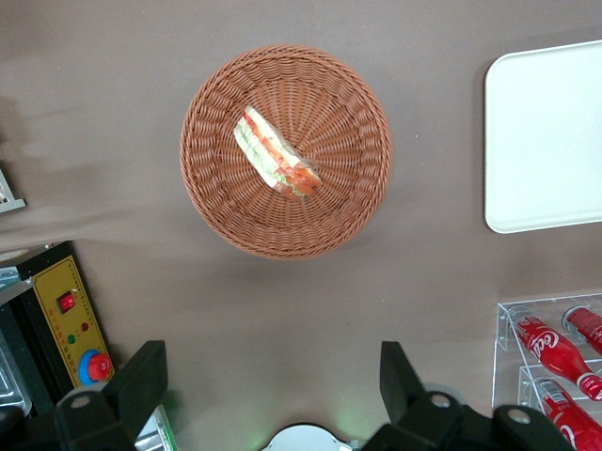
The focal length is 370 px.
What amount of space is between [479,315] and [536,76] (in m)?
0.386

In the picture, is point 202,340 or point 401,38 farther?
point 202,340

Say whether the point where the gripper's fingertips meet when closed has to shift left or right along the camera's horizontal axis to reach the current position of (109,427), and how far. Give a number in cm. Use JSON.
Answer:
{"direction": "left", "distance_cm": 3.5}

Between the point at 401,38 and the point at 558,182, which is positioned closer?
the point at 401,38

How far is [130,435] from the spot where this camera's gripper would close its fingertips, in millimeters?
66

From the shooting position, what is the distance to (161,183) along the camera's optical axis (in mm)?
572

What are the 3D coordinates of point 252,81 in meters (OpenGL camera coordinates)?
(-0.072, 0.210, -0.510)

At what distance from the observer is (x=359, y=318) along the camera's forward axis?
63.4 centimetres

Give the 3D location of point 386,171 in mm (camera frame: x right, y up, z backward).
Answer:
(115, 82, -507)

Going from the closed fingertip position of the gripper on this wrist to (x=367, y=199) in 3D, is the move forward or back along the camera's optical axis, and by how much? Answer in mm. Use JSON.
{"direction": "forward", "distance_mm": 365}

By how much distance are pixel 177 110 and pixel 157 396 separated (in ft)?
1.596

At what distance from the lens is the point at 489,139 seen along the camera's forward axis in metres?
0.545

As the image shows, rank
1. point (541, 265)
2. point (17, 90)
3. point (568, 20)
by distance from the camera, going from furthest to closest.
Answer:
point (541, 265), point (17, 90), point (568, 20)

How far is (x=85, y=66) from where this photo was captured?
52.6 cm

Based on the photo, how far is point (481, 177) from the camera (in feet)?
1.850

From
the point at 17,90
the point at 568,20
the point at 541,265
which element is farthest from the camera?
the point at 541,265

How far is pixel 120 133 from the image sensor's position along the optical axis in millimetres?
552

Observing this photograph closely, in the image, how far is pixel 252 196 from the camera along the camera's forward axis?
56.4cm

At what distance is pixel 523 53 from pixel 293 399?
679mm

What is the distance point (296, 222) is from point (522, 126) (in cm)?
36.7

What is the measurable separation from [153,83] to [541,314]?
28.76 inches

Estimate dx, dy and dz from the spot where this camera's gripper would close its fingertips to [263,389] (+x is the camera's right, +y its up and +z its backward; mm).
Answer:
(-62, -244, -514)

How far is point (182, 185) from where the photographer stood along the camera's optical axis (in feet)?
1.879

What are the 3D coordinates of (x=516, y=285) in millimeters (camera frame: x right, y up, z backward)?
(361, -93, -614)

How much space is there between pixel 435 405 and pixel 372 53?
0.517m

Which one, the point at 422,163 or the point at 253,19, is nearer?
the point at 253,19

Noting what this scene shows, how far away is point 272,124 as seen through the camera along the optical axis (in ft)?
1.748
